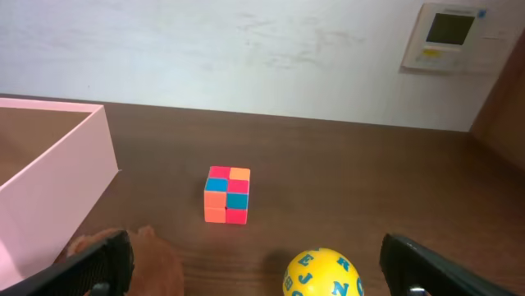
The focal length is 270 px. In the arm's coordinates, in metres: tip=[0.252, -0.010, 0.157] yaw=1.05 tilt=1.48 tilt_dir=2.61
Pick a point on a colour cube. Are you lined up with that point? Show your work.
Colour cube: at (226, 190)
Spot straight below the gripper: below the picture
Gap right in the picture ≈ -0.029 m
Gap up in the picture ≈ 0.175 m
Picture right, in the arm's axes = (cos(yaw), sin(yaw)) = (cos(1.05), sin(1.05)) = (0.498, 0.867)
Picture up, in the arm's axes = (-sin(yaw), cos(yaw)) = (-0.867, 0.498)
Move = gap right × picture right + gap up × picture up = -0.029 × (0.498, 0.867) + 0.175 × (-0.867, 0.498) = (-0.166, 0.062) m
Target = tip + move = (0.252, -0.010) + (-0.166, 0.062) = (0.086, 0.052) m
Distance to move = √((-0.166)² + 0.062²) = 0.177 m
Lined up (within 0.02 m)? 0.177 ≥ 0.02, so no
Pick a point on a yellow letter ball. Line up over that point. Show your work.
Yellow letter ball: at (321, 275)
Spot straight below the gripper: below the picture
Gap right in the picture ≈ 0.057 m
Gap up in the picture ≈ 0.065 m
Picture right, in the arm's axes = (cos(yaw), sin(yaw)) = (cos(1.05), sin(1.05)) = (0.498, 0.867)
Picture up, in the arm's axes = (-sin(yaw), cos(yaw)) = (-0.867, 0.498)
Move = gap right × picture right + gap up × picture up = 0.057 × (0.498, 0.867) + 0.065 × (-0.867, 0.498) = (-0.028, 0.082) m
Target = tip + move = (0.252, -0.010) + (-0.028, 0.082) = (0.224, 0.072) m
Distance to move = √((-0.028)² + 0.082²) = 0.087 m
Already lined up (within 0.02 m)? 0.087 ≥ 0.02, so no
